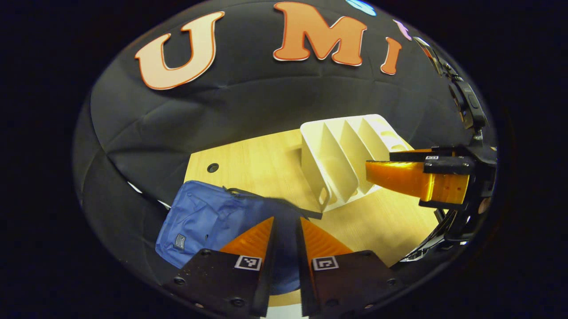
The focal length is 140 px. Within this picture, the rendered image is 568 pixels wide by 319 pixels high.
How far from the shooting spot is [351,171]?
0.35 m

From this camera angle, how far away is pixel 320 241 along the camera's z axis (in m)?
0.09

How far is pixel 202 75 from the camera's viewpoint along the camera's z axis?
319 mm

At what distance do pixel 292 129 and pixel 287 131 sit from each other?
28 millimetres

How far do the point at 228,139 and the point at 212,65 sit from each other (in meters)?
0.41

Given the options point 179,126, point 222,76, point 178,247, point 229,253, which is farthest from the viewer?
point 179,126

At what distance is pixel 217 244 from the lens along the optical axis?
0.25 m

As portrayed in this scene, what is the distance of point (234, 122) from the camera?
567 mm

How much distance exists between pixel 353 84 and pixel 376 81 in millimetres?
165

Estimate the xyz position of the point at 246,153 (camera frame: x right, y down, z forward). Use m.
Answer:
(-0.162, -0.054, 0.627)

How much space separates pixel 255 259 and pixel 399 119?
1290 millimetres

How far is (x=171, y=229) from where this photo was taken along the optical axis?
0.853 feet

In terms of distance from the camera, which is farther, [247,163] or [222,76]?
[247,163]

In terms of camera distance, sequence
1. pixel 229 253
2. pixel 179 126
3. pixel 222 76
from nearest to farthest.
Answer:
pixel 229 253 < pixel 222 76 < pixel 179 126

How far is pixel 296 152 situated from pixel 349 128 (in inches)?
9.97

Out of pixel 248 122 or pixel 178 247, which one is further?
pixel 248 122

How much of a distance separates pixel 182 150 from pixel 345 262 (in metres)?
0.79

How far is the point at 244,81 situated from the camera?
0.40 m

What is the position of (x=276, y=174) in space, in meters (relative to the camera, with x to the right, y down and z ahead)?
(-0.024, 0.045, 0.538)

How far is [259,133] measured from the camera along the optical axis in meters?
0.67

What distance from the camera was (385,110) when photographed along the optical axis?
695 millimetres

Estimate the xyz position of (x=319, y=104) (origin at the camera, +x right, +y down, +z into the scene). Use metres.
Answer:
(0.167, -0.310, 0.582)

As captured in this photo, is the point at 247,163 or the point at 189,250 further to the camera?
the point at 247,163
